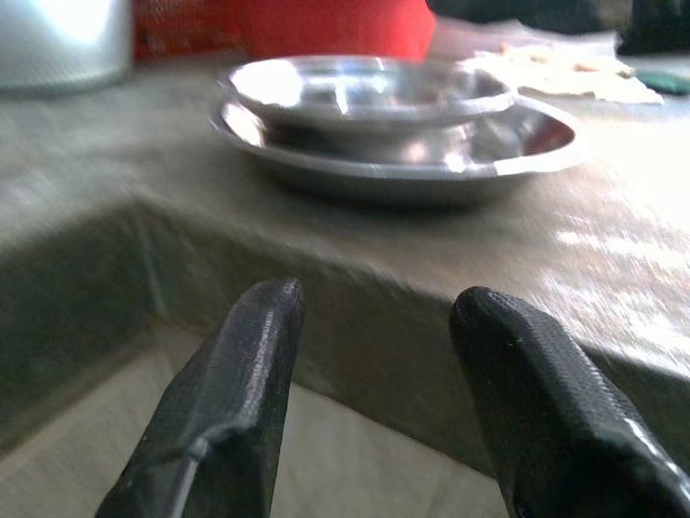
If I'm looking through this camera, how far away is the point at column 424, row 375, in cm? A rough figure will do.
16cm
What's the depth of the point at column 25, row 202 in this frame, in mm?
193mm
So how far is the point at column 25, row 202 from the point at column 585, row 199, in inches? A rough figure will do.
10in
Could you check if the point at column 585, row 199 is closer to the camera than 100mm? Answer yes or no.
No
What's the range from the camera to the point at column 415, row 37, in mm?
481mm
